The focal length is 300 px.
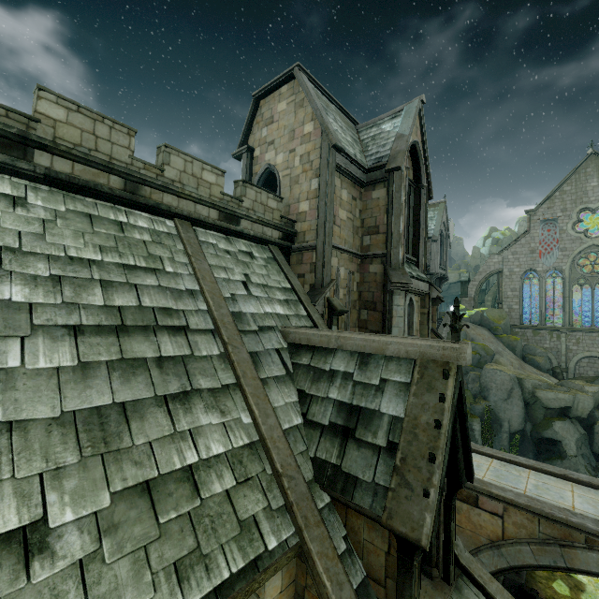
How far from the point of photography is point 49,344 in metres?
5.02

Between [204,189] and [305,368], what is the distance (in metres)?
6.95

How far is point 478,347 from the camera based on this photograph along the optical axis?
3203cm

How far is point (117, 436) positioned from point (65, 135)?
292 inches

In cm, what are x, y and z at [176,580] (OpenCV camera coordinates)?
(-167, 382, 407)

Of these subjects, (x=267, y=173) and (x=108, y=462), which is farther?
(x=267, y=173)

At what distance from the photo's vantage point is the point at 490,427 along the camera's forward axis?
25.3 m

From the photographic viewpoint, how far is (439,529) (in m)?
6.94

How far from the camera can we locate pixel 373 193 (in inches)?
568

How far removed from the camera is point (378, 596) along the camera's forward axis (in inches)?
220

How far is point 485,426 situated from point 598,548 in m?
18.1

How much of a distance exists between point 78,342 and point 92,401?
118cm

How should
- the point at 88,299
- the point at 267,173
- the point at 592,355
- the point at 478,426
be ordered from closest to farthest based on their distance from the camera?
the point at 88,299, the point at 267,173, the point at 478,426, the point at 592,355

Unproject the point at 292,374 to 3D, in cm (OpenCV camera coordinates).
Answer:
(-19, 209, 830)

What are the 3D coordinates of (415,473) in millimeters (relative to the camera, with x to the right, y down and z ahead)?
(2073, 3114, 5371)

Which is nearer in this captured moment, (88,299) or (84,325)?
(84,325)

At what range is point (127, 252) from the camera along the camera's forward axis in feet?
24.7

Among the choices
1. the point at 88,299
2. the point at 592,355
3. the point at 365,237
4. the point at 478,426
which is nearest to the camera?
the point at 88,299

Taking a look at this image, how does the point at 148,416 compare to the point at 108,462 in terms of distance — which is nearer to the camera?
the point at 108,462

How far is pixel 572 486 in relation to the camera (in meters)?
11.4

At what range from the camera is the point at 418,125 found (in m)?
15.4

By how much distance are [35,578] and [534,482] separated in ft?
49.4

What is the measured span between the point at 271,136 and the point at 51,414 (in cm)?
1503
